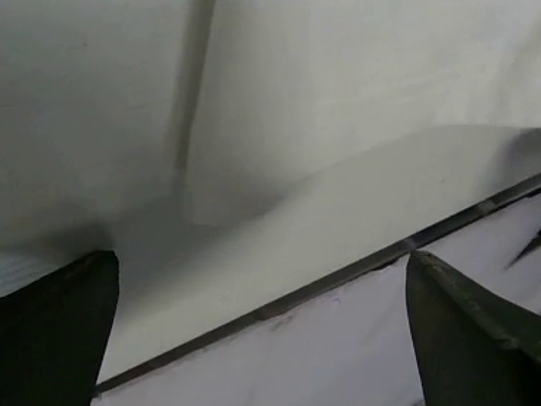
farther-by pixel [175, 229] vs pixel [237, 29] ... 3.7 cm
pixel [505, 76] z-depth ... 21.4 cm
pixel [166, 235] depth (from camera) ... 15.8 cm
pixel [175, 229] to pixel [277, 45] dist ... 5.8 cm
